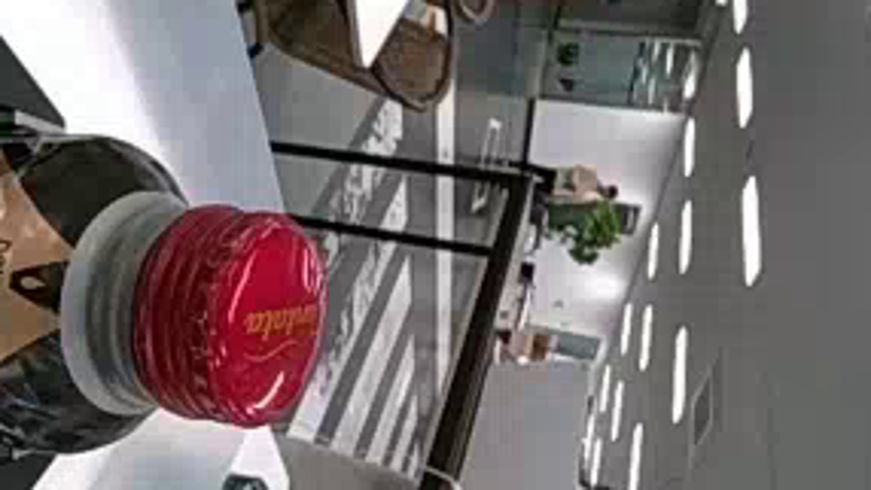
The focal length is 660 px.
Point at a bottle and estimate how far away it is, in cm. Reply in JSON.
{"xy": [28, 302], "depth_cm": 10.6}
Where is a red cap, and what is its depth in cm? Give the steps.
Location: (229, 281)
Edge pixels: (212, 417), (243, 213)
Size in the image = √((243 − 212)² + (417 − 213)²) = 206 px
True size ≈ 3.4 cm
Distance from the camera = focal length × true size ÷ size in the image = 660 × 3.4 ÷ 206 = 10.9 cm
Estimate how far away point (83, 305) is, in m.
0.107
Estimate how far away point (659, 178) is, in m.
8.191
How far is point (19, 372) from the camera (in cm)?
11.0
